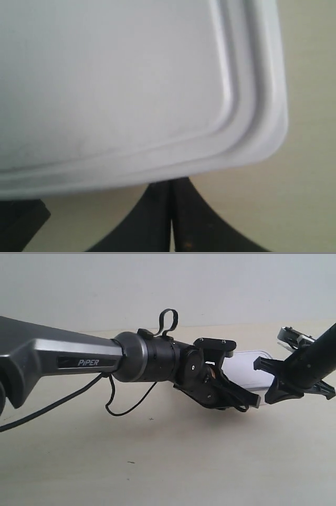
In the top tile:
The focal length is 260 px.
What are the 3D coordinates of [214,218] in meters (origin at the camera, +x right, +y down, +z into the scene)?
(0.014, 0.030, 0.077)

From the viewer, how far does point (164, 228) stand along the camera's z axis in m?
0.072

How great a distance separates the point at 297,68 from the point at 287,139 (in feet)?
0.125

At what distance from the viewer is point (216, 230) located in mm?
69

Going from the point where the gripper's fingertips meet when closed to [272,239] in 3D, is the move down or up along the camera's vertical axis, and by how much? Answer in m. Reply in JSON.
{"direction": "down", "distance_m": 0.039}

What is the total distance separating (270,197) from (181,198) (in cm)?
8.5

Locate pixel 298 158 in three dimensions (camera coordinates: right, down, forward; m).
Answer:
(0.071, 0.023, 0.141)

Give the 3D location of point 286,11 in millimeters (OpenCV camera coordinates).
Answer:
(59, -52, 130)

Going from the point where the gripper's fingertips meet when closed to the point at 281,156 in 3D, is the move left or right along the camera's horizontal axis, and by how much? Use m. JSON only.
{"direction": "right", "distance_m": 0.061}

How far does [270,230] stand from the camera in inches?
6.08

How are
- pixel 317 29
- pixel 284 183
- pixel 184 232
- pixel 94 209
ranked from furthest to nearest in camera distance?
pixel 94 209 > pixel 284 183 > pixel 317 29 > pixel 184 232

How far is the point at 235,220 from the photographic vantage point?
16.2cm

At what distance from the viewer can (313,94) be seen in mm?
132

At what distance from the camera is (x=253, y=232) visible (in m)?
0.159

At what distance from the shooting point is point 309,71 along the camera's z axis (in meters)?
0.131

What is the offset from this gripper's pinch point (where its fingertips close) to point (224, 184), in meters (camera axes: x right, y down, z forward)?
(0.034, 0.009, 0.041)

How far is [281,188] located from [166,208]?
9.0 centimetres

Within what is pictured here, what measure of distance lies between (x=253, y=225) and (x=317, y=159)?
55mm

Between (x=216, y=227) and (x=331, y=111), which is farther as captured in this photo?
(x=331, y=111)

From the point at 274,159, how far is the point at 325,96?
42mm

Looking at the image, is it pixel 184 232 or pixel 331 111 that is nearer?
pixel 184 232

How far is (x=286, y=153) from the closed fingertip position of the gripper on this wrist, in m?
0.069

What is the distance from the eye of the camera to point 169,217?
9.6 centimetres

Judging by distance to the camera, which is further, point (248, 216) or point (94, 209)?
point (94, 209)

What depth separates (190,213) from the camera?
0.079m

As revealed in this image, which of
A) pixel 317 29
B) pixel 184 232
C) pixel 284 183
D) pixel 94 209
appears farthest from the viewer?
pixel 94 209

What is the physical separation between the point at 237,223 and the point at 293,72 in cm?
9.6
